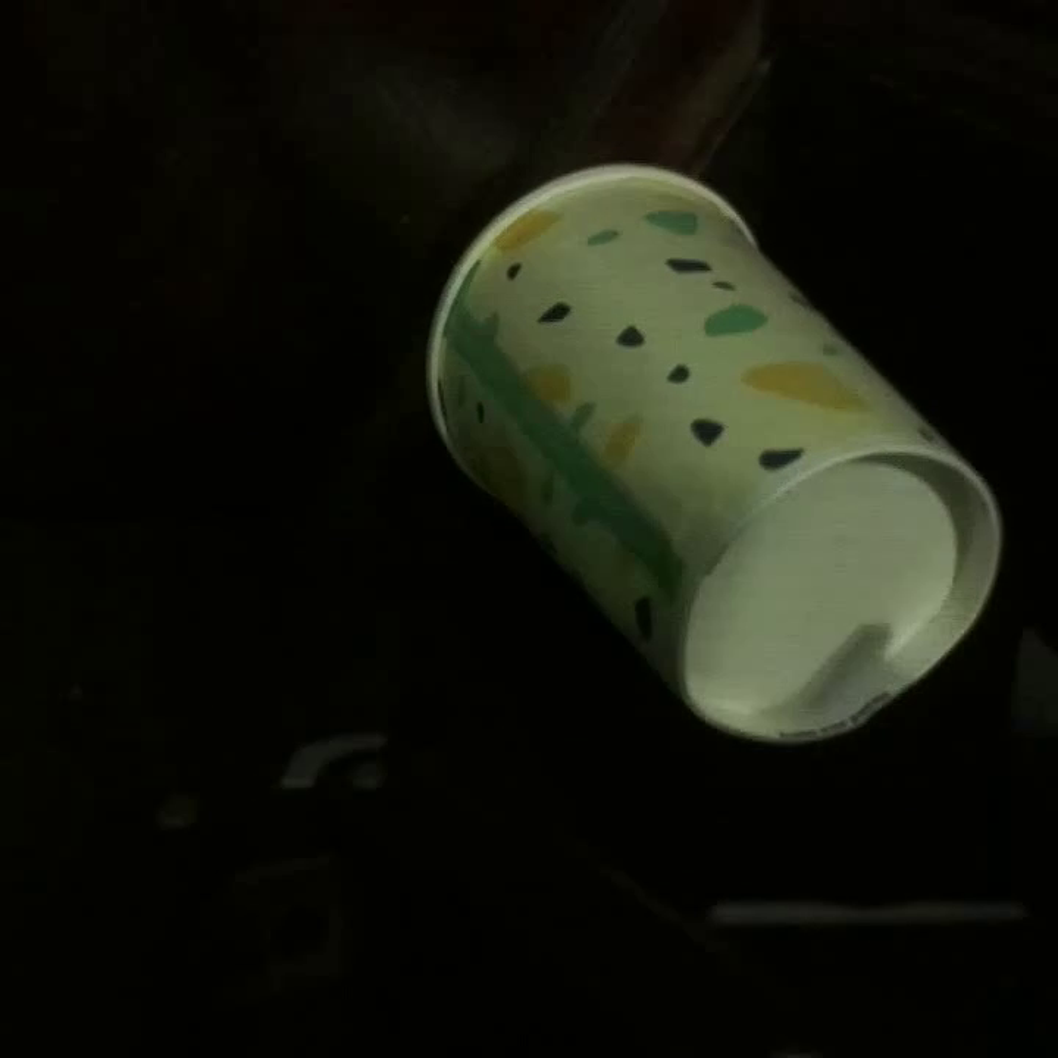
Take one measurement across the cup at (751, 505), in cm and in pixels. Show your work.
True span ~ 12.5 cm
Edge pixels: (492, 224), (913, 681)
Span in pixels = sqrt((913 - 492)**2 + (681 - 224)**2) = 621 px
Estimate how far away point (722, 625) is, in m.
0.173
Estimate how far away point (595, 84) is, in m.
0.233
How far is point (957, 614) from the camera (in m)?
0.189
